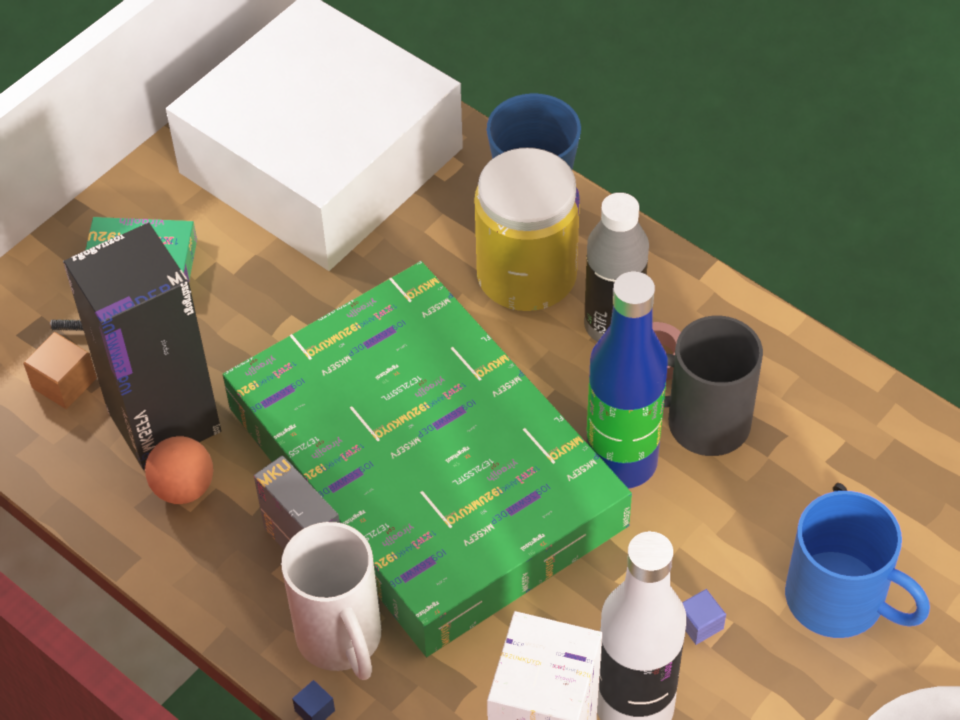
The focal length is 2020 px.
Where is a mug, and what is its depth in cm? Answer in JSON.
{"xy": [338, 619], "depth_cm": 149.9}
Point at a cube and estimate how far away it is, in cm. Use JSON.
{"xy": [313, 703], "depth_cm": 152.4}
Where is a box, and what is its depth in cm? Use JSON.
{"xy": [144, 340], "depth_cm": 155.1}
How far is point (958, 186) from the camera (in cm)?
304.4
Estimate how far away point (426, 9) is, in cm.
328.2
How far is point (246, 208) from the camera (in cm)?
182.0
